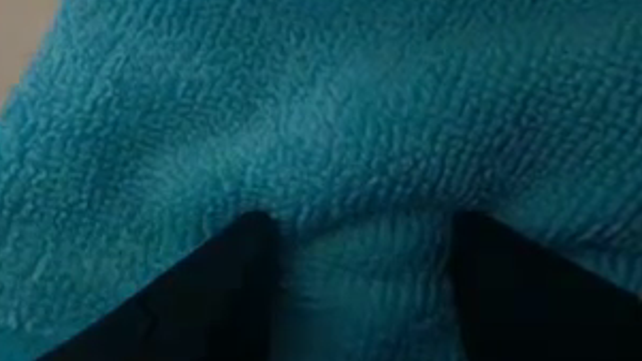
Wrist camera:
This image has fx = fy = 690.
(1) What's the distance from my viewpoint to the blue towel at x=372, y=107?
Solution: Roughly 107 millimeters
(2) What is the distance between the surface at x=329, y=340 and the blue towel at x=372, y=107, measured point to point?
Solution: Roughly 36 millimeters
(3) How far from the camera would you say the surface at x=515, y=60 is?
Solution: Roughly 104 millimeters
(4) what is distance of the surface at x=310, y=58 to the camera
Solution: Roughly 114 millimeters
